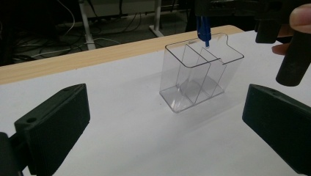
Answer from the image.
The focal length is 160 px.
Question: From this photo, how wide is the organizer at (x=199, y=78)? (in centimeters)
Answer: 14.6cm

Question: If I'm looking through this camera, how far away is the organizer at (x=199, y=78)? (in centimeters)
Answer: 23.6cm

